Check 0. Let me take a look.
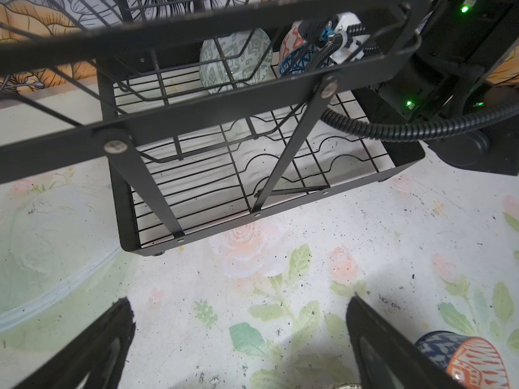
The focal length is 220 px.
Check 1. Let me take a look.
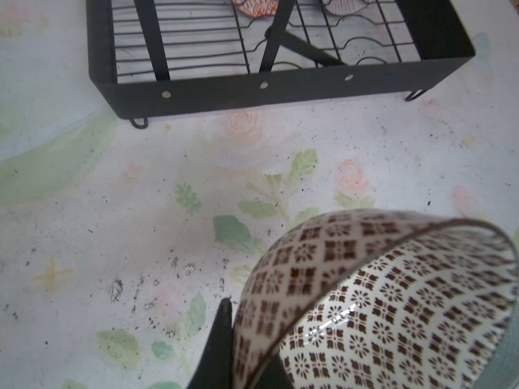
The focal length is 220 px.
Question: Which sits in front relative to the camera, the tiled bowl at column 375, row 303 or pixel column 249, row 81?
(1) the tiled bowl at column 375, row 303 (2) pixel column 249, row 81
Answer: 1

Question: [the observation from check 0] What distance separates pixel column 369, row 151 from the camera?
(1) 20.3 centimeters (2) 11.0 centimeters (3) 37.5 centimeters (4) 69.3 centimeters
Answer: 3

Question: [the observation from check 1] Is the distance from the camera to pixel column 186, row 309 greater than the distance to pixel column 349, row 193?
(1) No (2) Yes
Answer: 1

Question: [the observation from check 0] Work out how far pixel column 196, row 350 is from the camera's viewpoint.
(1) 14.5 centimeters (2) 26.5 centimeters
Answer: 2

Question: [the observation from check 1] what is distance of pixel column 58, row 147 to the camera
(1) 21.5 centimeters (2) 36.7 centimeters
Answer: 1

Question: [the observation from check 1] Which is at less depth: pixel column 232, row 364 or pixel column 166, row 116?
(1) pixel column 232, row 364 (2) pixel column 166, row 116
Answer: 1

